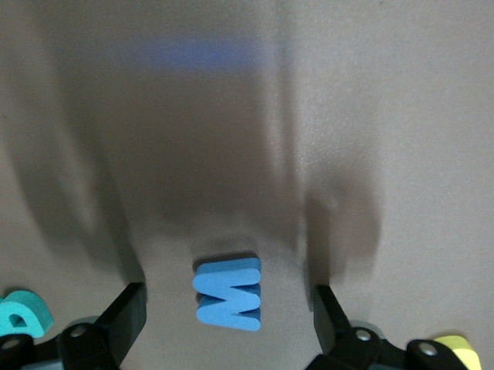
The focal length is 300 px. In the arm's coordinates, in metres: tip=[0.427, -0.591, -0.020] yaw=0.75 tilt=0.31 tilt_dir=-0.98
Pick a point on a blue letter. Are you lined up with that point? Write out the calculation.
Blue letter: at (227, 294)
Spot straight below the gripper: (230, 301)
Gap right in the image ≈ 0.001 m
Gap up in the image ≈ 0.021 m
Image right, in the arm's axes = (cos(yaw), sin(yaw)) = (cos(0.75), sin(0.75)) = (0.732, 0.682)
Image up, in the arm's axes = (-sin(yaw), cos(yaw)) = (-0.682, 0.732)
Move = gap right × image right + gap up × image up = 0.001 × (0.732, 0.682) + 0.021 × (-0.682, 0.732) = (-0.014, 0.016) m
New position = tip + move = (0.427, -0.591) + (-0.014, 0.016) = (0.413, -0.575) m
Distance to move = √((-0.014)² + 0.016²) = 0.021 m
Lined up (within 0.02 m)? 0.021 ≥ 0.02, so no
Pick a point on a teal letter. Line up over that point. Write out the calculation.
Teal letter: at (18, 311)
Spot straight below the gripper: (230, 301)
Gap right in the image ≈ -0.106 m
Gap up in the image ≈ 0.006 m (measured in the arm's xy plane; from this camera angle, the point appears below the landing spot)
Image right, in the arm's axes = (cos(yaw), sin(yaw)) = (cos(0.75), sin(0.75)) = (0.732, 0.682)
Image up, in the arm's axes = (-sin(yaw), cos(yaw)) = (-0.682, 0.732)
Move = gap right × image right + gap up × image up = -0.106 × (0.732, 0.682) + 0.006 × (-0.682, 0.732) = (-0.082, -0.068) m
New position = tip + move = (0.427, -0.591) + (-0.082, -0.068) = (0.345, -0.659) m
Distance to move = √((-0.082)² + (-0.068)²) = 0.107 m
Lined up to begin with (within 0.02 m)? 0.107 ≥ 0.02, so no
